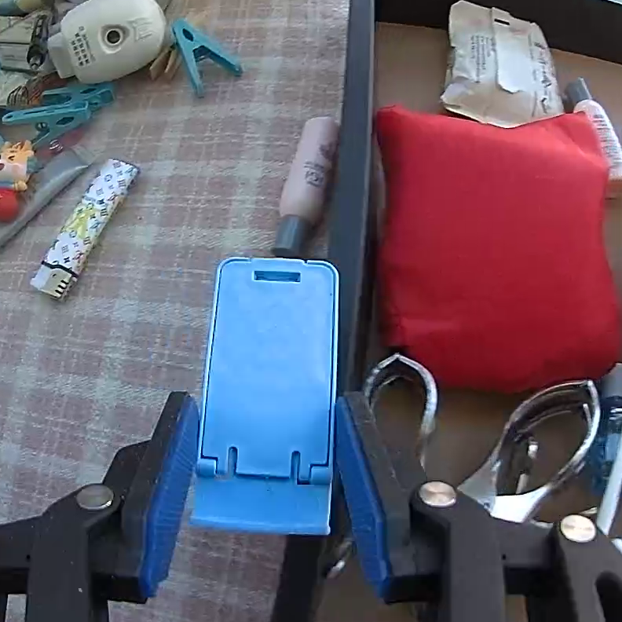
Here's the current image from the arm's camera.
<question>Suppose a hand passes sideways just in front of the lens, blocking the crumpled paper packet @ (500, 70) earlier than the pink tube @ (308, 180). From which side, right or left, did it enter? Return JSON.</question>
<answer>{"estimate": "right"}</answer>
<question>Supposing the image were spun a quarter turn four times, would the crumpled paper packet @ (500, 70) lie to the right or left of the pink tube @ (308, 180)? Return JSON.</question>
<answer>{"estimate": "right"}</answer>
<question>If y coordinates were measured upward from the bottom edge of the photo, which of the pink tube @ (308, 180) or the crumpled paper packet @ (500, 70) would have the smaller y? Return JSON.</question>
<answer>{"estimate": "the pink tube"}</answer>
